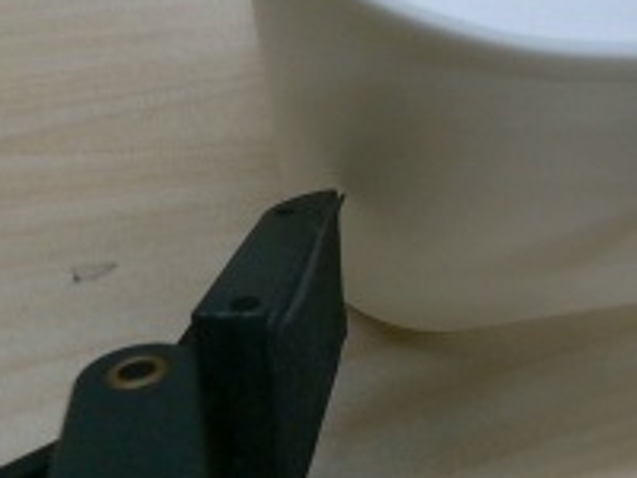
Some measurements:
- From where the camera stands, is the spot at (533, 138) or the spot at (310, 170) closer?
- Between the spot at (310, 170) and the spot at (533, 138), the nearer to the camera turns out to be the spot at (533, 138).
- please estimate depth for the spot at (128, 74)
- The spot at (128, 74) sits 0.188 m from the camera.
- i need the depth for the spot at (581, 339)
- The camera sees the spot at (581, 339) at a depth of 0.151 m.
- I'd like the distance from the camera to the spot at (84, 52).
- The depth of the spot at (84, 52) is 0.192 m.
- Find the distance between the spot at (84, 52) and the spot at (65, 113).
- The distance of the spot at (84, 52) from the spot at (65, 113) is about 0.021 m.
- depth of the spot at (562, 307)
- Measured from the camera, the spot at (562, 307) is 0.144 m away.
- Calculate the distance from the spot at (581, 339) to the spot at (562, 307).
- The spot at (581, 339) and the spot at (562, 307) are 0.013 m apart.
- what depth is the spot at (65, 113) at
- The spot at (65, 113) has a depth from the camera of 0.182 m.
